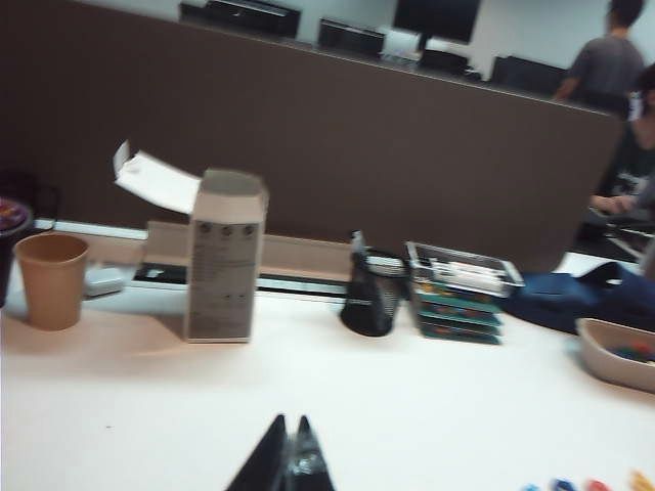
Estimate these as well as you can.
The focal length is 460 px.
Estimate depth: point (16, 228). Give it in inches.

20.0 inches.

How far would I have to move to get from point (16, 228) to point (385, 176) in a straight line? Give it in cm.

52.9 centimetres.

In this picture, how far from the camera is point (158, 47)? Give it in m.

0.660 metres.

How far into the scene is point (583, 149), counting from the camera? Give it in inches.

33.1 inches.

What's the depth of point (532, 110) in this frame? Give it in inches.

31.1 inches.

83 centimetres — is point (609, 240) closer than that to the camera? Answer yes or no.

No.

